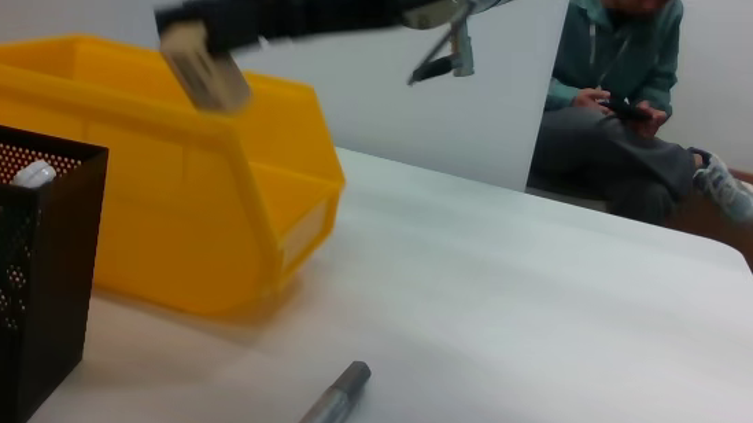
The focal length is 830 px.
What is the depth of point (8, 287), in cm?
33.5
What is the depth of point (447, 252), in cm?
64.6
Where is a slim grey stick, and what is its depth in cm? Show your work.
Position in the image: (333, 407)
Edge pixels: (317, 401), (342, 422)
Size in the image = sqrt((342 - 317)^2 + (422 - 401)^2) = 33 px
True size ≈ 1.5 cm
Depth = focal length * true size / size in the image = 830 * 1.5 / 33 = 37.7 cm
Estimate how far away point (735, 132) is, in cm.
279.3
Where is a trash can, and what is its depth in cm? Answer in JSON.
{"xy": [10, 247], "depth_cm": 33.1}
